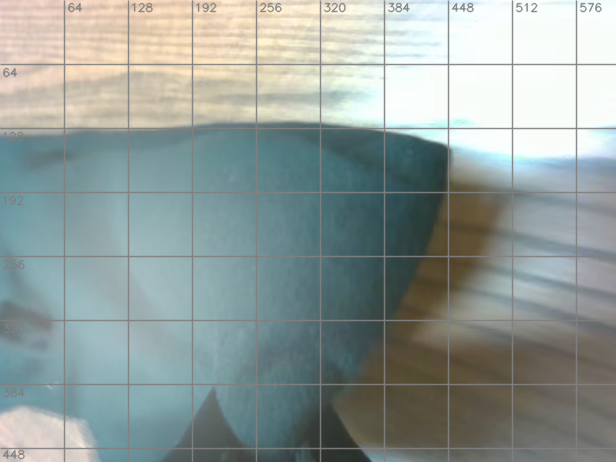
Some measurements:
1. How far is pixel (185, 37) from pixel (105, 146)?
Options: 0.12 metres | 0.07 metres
0.07 metres
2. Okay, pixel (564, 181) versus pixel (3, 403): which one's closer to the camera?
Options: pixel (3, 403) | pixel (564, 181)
pixel (564, 181)
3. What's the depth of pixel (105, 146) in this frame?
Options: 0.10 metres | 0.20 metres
0.20 metres
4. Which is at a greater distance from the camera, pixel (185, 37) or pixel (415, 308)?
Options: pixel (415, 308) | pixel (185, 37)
pixel (185, 37)
